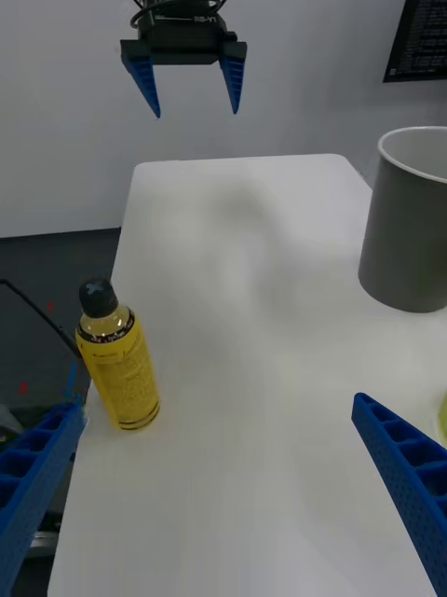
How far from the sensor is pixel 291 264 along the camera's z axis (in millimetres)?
684

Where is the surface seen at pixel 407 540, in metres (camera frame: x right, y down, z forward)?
(0.187, 0.237, 0.359)

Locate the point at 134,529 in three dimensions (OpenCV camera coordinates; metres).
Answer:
(-0.085, 0.227, 0.362)

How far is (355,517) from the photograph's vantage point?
37.4 centimetres

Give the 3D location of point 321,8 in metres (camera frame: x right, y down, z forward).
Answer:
(0.424, -1.216, 1.501)

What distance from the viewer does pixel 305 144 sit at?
74.26 inches

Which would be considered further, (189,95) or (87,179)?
(87,179)

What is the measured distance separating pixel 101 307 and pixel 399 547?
367 millimetres

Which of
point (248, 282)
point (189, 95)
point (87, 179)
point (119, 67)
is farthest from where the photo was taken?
point (87, 179)

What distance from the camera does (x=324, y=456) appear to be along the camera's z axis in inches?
16.56

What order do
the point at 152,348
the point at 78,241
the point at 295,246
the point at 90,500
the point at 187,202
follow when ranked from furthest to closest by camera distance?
the point at 78,241, the point at 187,202, the point at 295,246, the point at 152,348, the point at 90,500

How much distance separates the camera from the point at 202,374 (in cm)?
50.3

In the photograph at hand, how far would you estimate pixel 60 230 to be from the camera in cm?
203.3

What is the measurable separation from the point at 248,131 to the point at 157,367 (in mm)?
1616

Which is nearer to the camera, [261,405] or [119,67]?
[261,405]

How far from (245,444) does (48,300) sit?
4.973 feet

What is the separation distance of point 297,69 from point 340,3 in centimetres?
27.5

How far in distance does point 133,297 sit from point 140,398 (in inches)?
9.75

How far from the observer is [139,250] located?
71.4cm

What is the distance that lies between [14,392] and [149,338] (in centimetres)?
106.7

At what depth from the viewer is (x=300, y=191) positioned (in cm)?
89.3

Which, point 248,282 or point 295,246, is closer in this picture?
point 248,282

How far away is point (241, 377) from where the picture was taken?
0.50 metres
